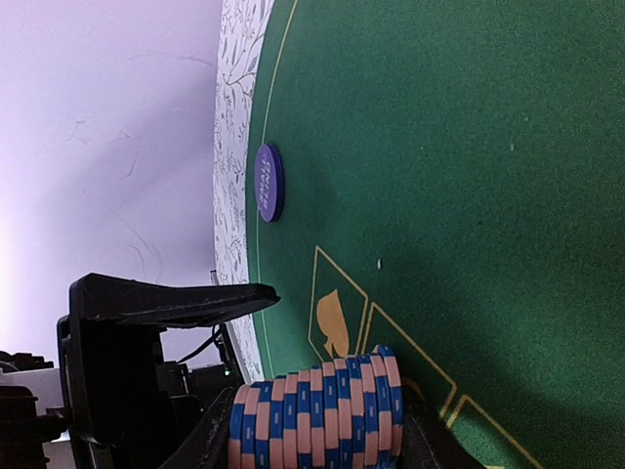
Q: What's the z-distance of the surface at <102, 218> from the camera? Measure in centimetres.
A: The surface at <102, 218> sits about 46.7 centimetres away.
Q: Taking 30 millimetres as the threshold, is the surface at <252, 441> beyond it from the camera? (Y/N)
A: Y
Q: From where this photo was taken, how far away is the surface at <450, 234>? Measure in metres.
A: It's 0.075 metres away.
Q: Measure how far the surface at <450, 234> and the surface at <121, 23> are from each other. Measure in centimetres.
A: About 48.7 centimetres, straight-line.
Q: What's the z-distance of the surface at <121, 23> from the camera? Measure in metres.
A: It's 0.338 metres away.
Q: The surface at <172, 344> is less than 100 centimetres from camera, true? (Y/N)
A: Y
